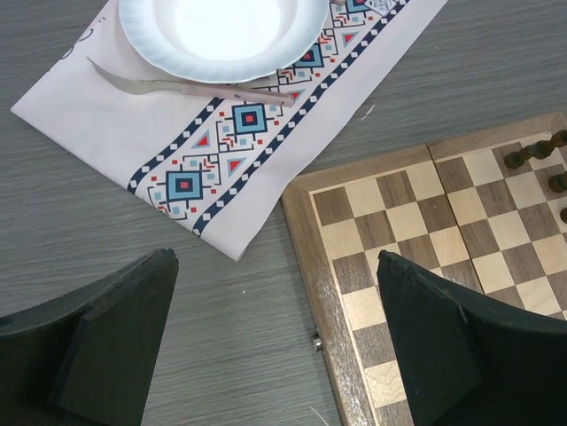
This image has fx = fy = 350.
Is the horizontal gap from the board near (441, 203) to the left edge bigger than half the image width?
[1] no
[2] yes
2
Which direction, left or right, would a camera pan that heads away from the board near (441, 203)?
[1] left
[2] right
1
